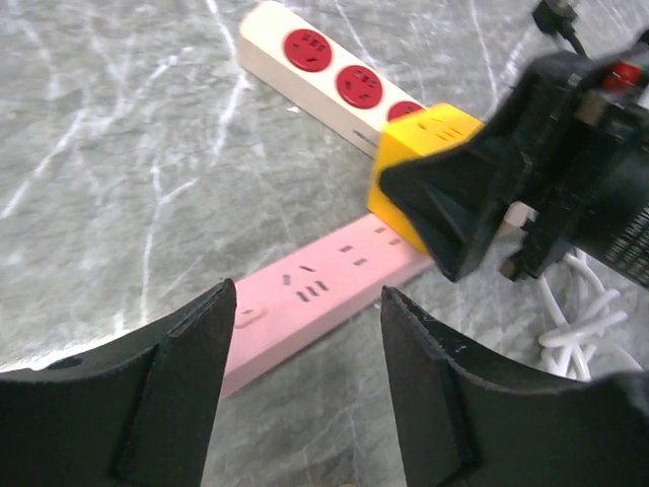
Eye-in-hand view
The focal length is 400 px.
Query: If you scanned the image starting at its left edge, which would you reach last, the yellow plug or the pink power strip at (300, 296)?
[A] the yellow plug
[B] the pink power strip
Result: A
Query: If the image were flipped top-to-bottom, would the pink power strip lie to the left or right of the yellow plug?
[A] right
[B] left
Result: B
